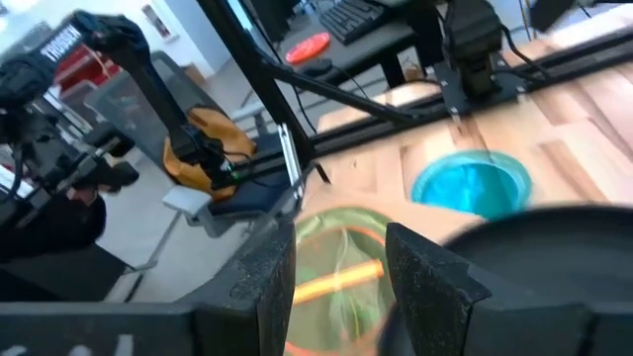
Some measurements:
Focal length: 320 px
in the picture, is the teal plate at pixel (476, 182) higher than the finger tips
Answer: yes
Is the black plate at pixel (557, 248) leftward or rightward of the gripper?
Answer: right
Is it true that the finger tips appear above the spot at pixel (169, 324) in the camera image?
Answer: yes
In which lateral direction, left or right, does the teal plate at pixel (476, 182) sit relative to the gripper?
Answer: right
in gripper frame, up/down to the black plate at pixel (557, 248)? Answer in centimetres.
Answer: down: 5 cm
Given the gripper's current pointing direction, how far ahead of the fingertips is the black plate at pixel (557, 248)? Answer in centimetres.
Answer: approximately 6 cm
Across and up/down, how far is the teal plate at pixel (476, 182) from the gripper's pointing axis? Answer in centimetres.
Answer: right: 23 cm, then down: 11 cm
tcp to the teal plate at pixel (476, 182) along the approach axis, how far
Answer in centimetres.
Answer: approximately 34 cm
